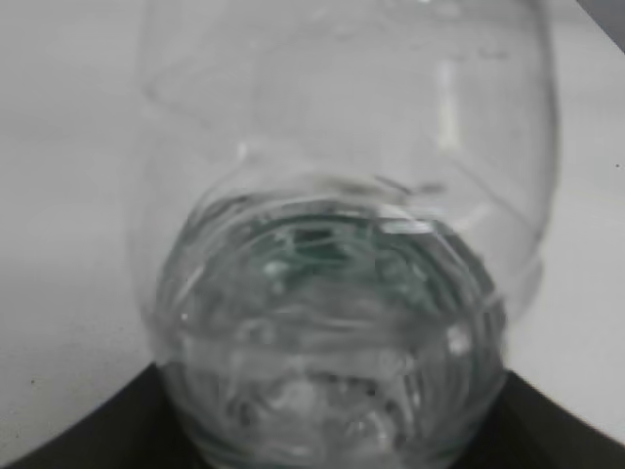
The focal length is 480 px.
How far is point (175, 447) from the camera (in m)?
0.090
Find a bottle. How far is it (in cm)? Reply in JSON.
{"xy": [344, 171], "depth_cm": 29.5}
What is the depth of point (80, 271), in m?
0.207
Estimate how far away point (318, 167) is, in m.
0.297
